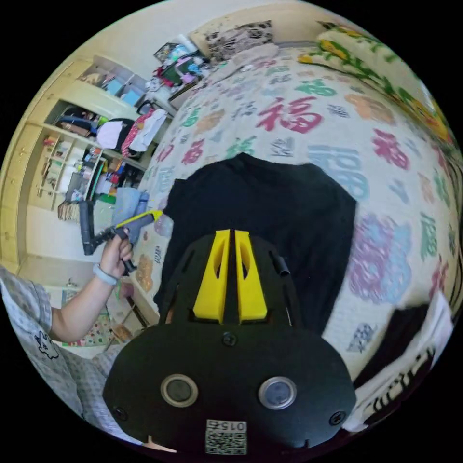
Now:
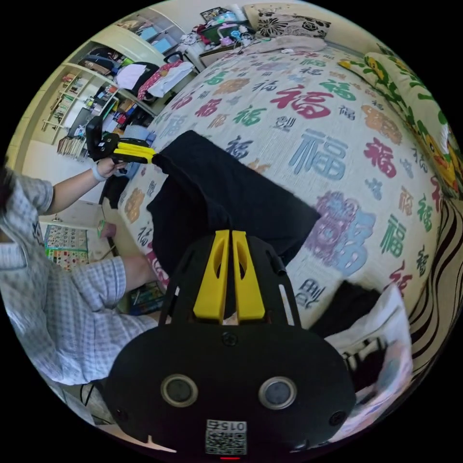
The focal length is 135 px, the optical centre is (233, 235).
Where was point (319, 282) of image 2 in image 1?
[370, 323]
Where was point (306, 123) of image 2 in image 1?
[305, 139]
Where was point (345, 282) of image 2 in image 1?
[396, 311]
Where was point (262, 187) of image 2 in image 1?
[285, 237]
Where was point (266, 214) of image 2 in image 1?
[299, 270]
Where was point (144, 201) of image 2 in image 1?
[154, 269]
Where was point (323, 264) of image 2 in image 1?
[374, 304]
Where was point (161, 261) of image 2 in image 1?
hidden
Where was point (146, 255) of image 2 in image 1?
hidden
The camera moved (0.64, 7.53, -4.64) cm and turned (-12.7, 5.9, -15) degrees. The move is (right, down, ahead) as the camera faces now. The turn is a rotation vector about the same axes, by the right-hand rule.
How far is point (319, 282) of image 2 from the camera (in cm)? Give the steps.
Same point in image 1: (370, 323)
Lens distortion: too large to triangulate
Depth ≈ 22.5 cm
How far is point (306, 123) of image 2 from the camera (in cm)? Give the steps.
Same point in image 1: (305, 139)
Lens distortion: too large to triangulate
Depth ≈ 24.2 cm
